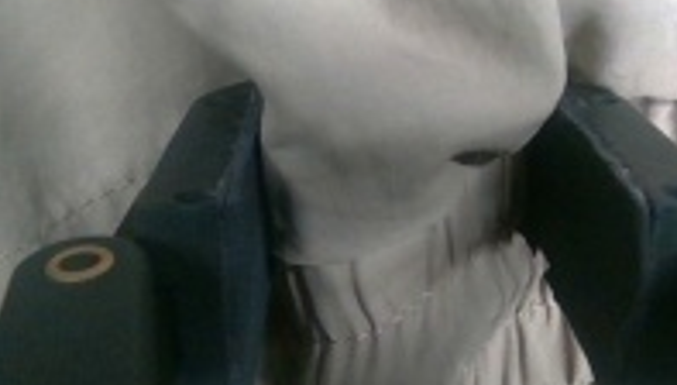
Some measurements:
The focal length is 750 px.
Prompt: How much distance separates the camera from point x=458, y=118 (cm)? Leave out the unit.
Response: 8.1

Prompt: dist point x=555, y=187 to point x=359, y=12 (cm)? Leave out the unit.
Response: 3.3

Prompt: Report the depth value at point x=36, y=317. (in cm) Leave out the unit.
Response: 6.3

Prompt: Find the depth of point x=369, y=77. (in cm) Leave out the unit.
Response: 7.8

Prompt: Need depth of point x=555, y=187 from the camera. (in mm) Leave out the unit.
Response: 90

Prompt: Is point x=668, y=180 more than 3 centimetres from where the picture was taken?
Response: yep

